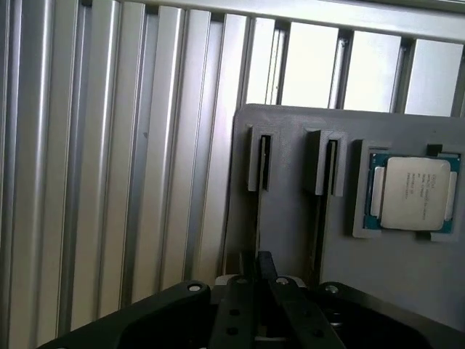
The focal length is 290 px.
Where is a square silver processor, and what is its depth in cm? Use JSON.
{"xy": [414, 205], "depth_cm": 16.5}
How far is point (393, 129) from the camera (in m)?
0.17
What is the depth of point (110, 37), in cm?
17.3
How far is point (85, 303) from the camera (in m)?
0.19
